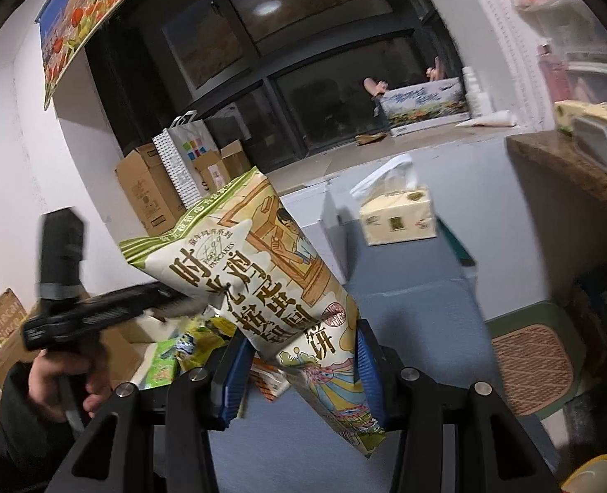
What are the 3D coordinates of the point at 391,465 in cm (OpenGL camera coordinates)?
(7.8, -18.9, -15.0)

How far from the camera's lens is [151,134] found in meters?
1.163

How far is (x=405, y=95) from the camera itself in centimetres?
68.5

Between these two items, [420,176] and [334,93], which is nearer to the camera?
[420,176]

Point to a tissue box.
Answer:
[397,218]

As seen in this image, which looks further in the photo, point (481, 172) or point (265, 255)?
point (481, 172)

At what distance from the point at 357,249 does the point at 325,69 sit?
2.890 ft

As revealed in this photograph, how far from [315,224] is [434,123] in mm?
665

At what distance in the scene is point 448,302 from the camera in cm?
28.5

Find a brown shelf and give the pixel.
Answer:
[574, 172]

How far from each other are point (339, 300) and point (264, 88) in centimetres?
116.8

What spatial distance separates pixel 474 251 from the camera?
1.917 ft

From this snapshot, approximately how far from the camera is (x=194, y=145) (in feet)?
3.331

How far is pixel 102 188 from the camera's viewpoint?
2.780ft

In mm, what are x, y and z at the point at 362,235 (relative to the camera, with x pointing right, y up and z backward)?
(125, 24, -534)

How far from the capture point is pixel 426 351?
24.1cm

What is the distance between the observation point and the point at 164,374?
355 mm

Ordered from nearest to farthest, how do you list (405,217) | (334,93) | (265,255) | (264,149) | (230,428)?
(265,255) → (230,428) → (405,217) → (334,93) → (264,149)

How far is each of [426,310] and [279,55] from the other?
1.113m

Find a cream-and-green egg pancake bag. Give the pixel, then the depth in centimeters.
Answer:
(256,288), 8.7 centimeters
